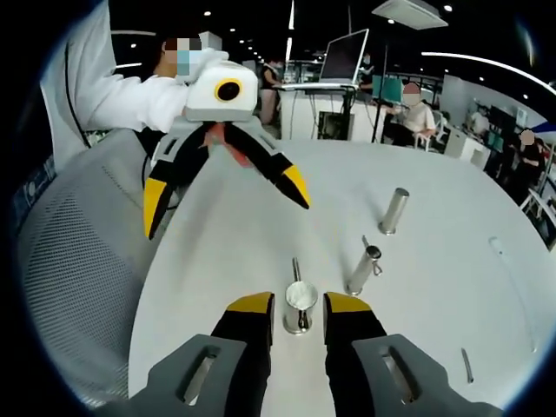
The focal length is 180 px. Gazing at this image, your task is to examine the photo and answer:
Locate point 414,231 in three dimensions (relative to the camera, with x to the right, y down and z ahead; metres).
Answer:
(0.186, 0.027, 0.226)

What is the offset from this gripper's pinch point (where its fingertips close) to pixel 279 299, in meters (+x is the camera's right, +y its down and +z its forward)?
(-0.012, 0.020, 0.036)

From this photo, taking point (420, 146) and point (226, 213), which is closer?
point (226, 213)

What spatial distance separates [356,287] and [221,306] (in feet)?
0.42

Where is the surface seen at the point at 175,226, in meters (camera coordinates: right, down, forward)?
(-0.165, 0.020, 0.234)

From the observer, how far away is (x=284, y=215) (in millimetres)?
253

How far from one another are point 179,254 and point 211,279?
62 mm

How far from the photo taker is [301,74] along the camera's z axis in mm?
3663

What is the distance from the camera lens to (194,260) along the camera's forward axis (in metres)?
0.19

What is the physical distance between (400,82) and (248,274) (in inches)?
75.12

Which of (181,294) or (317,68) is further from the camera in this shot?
(317,68)

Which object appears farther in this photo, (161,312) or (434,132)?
(434,132)

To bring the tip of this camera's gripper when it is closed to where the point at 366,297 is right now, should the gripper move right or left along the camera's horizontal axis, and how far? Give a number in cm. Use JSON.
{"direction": "right", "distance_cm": 7.3}

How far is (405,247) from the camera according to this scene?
0.673 ft

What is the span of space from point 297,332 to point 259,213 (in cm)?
16.6

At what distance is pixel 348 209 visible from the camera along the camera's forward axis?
26.4 centimetres

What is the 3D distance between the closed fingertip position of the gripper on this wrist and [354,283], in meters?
0.06

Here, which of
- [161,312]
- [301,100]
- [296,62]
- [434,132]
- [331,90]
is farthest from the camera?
[296,62]

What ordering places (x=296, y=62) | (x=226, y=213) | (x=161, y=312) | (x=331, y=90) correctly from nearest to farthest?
1. (x=161, y=312)
2. (x=226, y=213)
3. (x=331, y=90)
4. (x=296, y=62)

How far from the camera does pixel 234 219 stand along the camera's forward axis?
24.7cm

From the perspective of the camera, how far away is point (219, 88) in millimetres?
136

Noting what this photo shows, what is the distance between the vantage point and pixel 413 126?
1.61 meters

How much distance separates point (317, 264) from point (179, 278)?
0.15m

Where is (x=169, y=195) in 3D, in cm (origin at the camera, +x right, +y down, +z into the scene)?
(-10.2, -1.5, 13.5)

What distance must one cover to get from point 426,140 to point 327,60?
5.926ft

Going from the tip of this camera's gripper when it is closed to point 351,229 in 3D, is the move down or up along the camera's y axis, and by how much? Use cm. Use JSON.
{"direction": "up", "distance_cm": 4.0}

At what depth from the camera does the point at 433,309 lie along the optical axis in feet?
0.44
